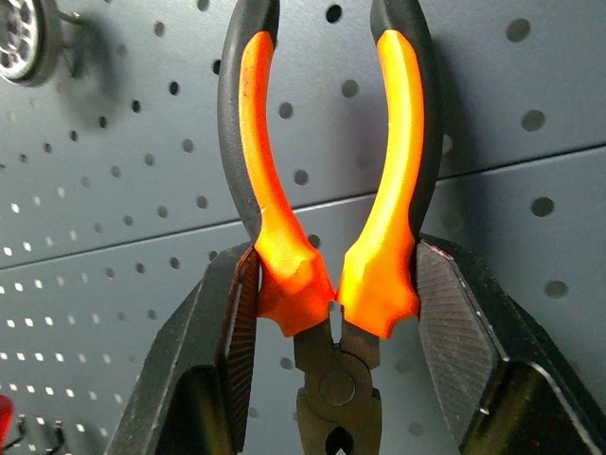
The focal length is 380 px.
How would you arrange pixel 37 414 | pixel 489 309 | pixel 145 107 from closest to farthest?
pixel 489 309 → pixel 145 107 → pixel 37 414

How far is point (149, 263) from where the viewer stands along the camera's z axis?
0.185m

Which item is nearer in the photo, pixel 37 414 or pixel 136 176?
pixel 136 176

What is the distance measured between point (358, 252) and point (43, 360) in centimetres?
24.7

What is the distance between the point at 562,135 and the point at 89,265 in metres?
0.221

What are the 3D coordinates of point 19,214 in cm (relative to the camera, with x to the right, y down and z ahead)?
(-16.9, -0.8, 22.2)

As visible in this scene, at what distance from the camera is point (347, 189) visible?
0.446 ft

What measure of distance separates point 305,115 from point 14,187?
0.626ft

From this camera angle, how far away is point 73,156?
0.633ft

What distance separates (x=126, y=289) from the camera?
19.5 centimetres

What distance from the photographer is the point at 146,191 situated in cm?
17.6

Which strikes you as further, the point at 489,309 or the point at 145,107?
the point at 145,107

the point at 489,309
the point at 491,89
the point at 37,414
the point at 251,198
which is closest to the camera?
the point at 489,309

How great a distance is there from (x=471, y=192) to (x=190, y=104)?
0.114 metres

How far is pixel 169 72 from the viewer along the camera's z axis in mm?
156

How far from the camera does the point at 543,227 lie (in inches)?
4.37

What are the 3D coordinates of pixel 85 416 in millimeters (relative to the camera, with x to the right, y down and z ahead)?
(-132, 117, 227)

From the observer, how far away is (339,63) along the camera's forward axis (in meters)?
0.126

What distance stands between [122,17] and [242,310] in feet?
0.507

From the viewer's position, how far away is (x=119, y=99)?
17.1cm

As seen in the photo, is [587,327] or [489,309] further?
[587,327]

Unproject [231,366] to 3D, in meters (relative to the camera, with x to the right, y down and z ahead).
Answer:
(-0.012, 0.024, 0.064)

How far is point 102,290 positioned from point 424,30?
0.198 metres
